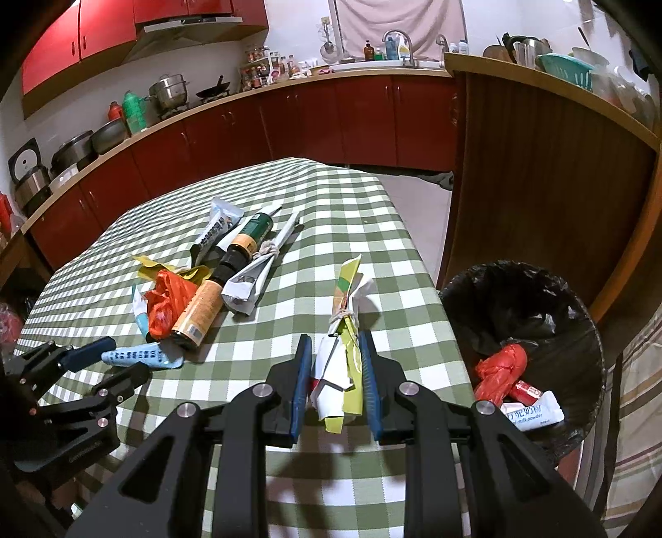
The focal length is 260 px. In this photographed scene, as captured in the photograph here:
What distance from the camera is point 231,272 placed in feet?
0.634

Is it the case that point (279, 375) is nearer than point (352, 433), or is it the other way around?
point (279, 375)

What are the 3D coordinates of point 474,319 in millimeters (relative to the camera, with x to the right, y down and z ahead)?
(167, 47, 267)

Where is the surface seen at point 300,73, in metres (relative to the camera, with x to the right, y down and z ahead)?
(-0.284, -1.729, 1.593)

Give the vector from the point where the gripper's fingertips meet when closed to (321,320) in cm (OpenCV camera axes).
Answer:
(-0.9, -1.1, 3.0)

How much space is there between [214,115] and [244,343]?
5.716 ft

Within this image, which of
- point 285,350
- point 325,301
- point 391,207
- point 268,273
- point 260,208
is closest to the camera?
point 285,350

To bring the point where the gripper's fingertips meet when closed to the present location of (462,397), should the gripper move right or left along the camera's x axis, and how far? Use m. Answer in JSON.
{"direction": "right", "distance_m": 0.067}

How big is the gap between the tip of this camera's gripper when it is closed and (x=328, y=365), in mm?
22

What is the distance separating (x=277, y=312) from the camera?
0.171 meters

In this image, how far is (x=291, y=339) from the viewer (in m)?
0.152

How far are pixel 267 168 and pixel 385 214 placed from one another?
0.326 m

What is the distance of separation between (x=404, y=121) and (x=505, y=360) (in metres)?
1.597

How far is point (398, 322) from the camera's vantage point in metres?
0.153

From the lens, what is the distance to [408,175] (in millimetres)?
1651

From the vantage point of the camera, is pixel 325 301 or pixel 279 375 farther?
pixel 325 301

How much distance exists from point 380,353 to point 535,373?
0.235 meters

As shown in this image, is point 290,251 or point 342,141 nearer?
point 290,251

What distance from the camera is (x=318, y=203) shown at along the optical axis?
0.268 meters

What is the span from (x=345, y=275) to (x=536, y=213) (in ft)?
1.938

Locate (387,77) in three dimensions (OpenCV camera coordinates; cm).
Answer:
(32.5, -123.2, 116.3)

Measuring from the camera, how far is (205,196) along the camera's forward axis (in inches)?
16.24

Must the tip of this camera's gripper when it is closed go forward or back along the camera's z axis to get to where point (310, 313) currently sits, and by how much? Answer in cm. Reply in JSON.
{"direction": "forward", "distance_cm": 3.5}

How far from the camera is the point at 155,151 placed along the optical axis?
1014 mm

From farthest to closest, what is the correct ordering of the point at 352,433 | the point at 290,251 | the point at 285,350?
the point at 290,251 → the point at 285,350 → the point at 352,433

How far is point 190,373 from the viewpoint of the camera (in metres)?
0.147

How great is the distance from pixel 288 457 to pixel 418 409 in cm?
7.8
